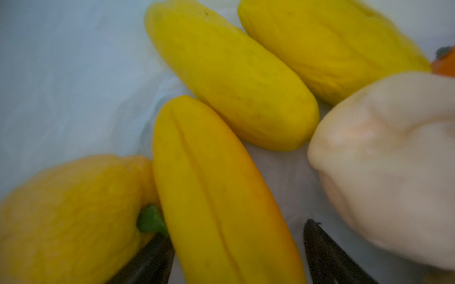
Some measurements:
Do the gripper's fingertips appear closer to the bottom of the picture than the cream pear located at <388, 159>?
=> Yes
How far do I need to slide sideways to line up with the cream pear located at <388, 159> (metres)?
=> Right: 0.054 m
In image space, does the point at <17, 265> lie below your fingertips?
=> Yes
